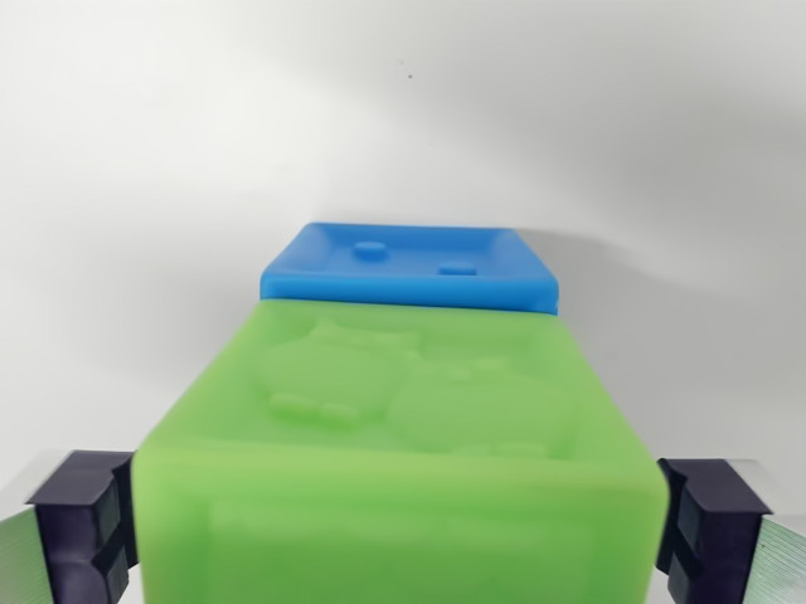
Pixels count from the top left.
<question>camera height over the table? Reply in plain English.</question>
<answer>The camera is at 160 millimeters.</answer>
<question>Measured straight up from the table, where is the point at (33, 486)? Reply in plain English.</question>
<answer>Its height is 80 millimeters.</answer>
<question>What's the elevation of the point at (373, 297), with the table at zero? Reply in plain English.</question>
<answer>It's 51 millimeters up.</answer>
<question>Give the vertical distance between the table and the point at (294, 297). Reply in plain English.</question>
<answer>Its height is 51 millimeters.</answer>
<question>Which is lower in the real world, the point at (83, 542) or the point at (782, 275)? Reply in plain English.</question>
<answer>It's the point at (782, 275).</answer>
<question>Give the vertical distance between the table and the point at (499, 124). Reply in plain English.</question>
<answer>It's 0 millimeters up.</answer>
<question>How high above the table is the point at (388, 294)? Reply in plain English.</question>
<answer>It's 51 millimeters up.</answer>
